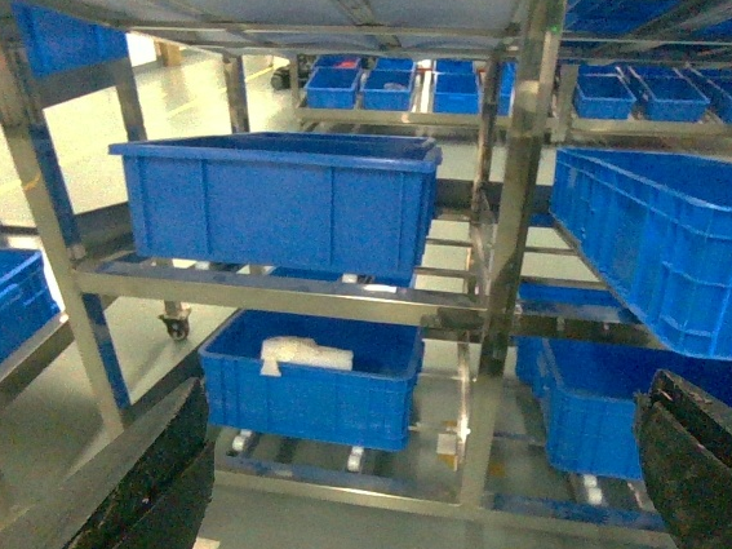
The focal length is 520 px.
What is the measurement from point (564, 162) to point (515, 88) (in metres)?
0.655

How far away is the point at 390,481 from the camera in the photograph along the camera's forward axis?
37.26 inches

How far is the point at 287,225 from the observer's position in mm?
750

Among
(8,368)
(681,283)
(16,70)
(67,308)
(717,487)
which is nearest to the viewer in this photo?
(717,487)

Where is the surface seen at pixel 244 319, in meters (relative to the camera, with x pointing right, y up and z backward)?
(-0.280, -0.105, -1.215)

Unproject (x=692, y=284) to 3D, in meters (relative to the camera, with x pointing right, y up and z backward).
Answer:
(0.330, -0.010, -0.515)

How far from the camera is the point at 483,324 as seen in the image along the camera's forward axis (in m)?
0.704

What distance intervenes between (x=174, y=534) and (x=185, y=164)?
72.1cm

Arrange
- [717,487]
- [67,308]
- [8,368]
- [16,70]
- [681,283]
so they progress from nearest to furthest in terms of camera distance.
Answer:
[717,487] < [681,283] < [16,70] < [67,308] < [8,368]

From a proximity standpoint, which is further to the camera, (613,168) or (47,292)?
(47,292)

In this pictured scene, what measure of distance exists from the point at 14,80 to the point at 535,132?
64.7 centimetres

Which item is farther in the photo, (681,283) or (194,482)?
(681,283)

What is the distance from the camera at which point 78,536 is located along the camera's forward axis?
65 millimetres

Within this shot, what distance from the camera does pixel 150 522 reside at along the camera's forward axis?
7.8 cm

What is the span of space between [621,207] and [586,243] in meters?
0.154

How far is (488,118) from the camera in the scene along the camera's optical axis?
4.073 feet

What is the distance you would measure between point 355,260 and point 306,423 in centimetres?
41.7

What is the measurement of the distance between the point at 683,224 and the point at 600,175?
1.096ft

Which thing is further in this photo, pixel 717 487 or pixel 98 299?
pixel 98 299

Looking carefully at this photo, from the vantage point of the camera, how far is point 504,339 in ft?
2.333

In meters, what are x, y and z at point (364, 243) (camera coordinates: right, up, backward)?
(-0.002, 0.044, -0.740)

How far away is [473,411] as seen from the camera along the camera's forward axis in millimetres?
787

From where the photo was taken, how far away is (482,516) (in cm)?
90.0
